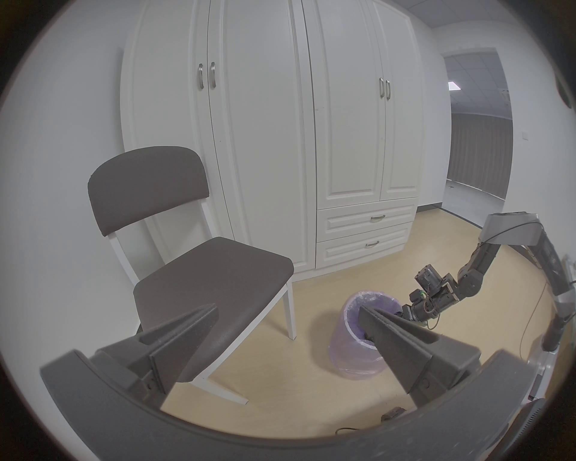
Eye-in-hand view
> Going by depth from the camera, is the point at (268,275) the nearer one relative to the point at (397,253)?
yes
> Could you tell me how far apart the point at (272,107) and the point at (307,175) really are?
~308 millimeters
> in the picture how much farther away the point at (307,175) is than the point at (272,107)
~153 millimeters
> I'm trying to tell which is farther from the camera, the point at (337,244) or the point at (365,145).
the point at (337,244)
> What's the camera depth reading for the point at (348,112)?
~550 millimeters
